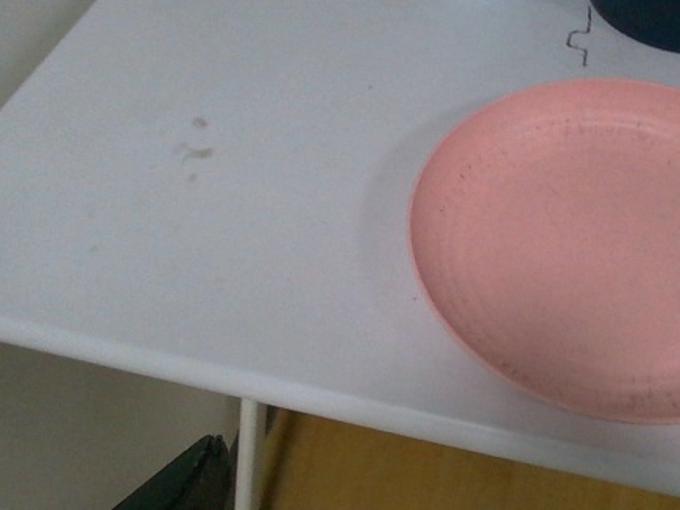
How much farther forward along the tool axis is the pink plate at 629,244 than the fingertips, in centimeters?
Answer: ~24.7 cm.
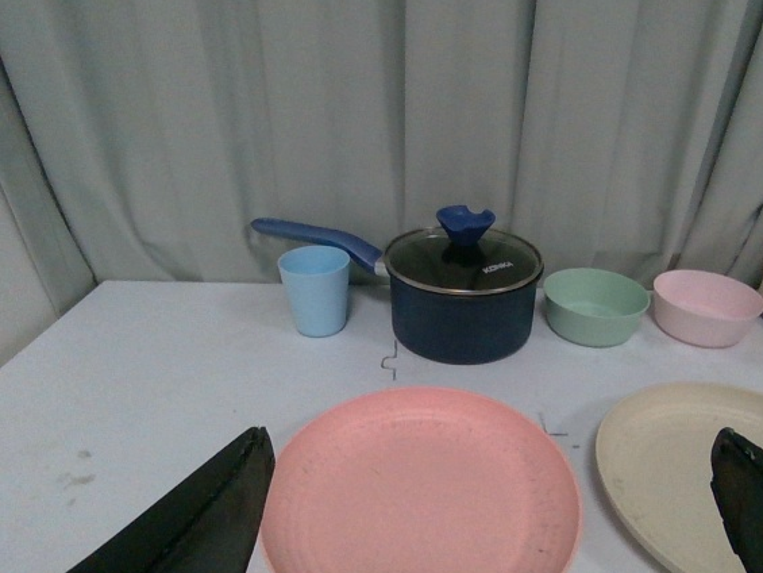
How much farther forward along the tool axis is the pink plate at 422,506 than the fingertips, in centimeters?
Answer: ~20.4 cm.
